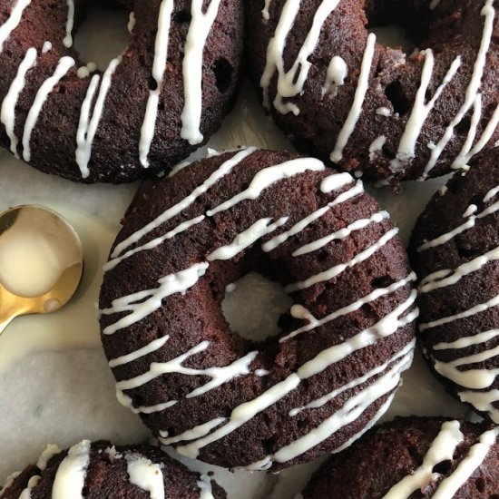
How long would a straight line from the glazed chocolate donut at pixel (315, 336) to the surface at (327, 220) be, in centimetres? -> About 3.0 centimetres apart.
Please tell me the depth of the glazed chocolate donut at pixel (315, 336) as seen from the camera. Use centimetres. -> 24.2 centimetres, roughly.
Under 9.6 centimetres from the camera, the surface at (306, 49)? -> No.
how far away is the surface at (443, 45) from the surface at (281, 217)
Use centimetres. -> About 6.4 centimetres apart.
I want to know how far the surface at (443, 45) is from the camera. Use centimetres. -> Looks like 25.1 centimetres.
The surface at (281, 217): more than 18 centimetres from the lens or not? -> Yes.
